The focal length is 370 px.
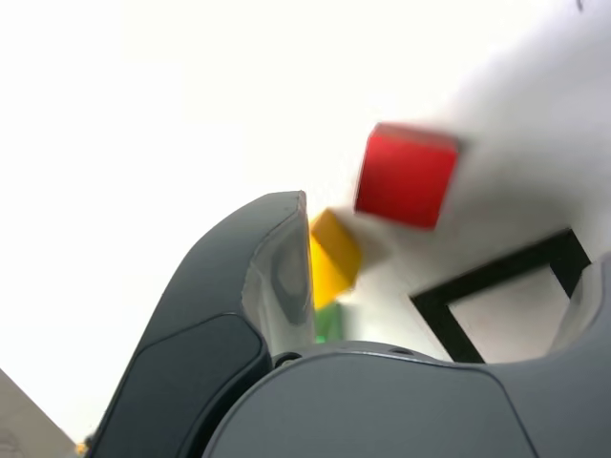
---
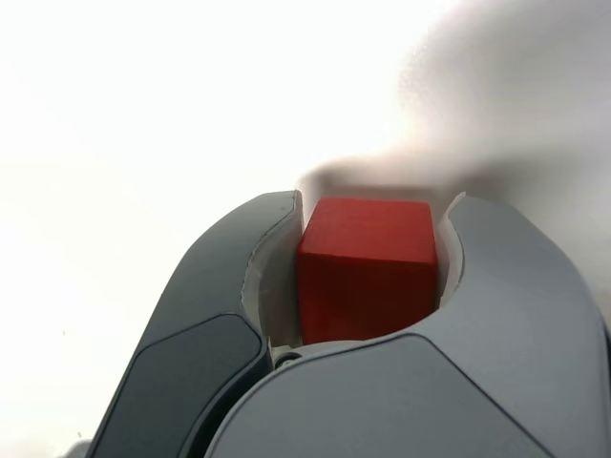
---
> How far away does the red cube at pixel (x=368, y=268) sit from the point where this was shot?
10.8 cm
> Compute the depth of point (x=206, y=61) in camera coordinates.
15.0 cm
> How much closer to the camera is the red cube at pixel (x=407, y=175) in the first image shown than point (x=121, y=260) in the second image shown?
4.5 cm
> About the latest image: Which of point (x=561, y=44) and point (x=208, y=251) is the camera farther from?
point (x=561, y=44)
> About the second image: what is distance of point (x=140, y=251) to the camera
20.7 cm
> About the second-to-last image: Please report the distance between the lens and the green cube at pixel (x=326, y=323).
24.4 cm
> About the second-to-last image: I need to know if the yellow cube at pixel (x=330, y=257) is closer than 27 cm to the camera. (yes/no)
yes
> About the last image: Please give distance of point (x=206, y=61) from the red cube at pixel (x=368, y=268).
10.7 cm
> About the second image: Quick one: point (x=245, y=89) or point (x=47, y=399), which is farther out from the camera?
point (x=47, y=399)
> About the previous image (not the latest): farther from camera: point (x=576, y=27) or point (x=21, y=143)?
point (x=21, y=143)
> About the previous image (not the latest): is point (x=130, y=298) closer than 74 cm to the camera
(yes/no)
yes
